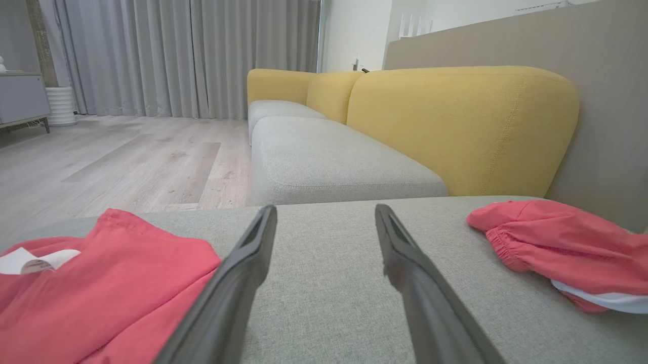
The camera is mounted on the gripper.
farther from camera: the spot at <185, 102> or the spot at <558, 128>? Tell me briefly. The spot at <185, 102> is the more distant one.
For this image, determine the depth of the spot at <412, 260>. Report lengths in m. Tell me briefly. About 0.075 metres.
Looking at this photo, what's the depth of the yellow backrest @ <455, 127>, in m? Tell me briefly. Depth: 0.787 metres.
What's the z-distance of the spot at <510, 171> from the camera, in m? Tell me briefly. The camera is 0.692 metres from the spot at <510, 171>.
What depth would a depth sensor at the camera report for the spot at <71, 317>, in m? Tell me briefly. The depth is 0.147 metres.
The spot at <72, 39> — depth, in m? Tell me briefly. Close to 2.510 metres.
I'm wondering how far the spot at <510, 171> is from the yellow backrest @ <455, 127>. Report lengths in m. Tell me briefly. Best guess: 0.208 metres.
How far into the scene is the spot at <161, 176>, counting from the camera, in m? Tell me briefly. Somewhere near 1.389 metres.
